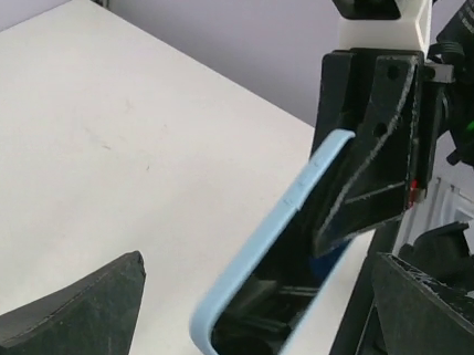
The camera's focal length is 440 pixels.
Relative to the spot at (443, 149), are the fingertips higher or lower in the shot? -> Lower.
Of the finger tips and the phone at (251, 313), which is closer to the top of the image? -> The finger tips.
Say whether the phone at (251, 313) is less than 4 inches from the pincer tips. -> Yep.
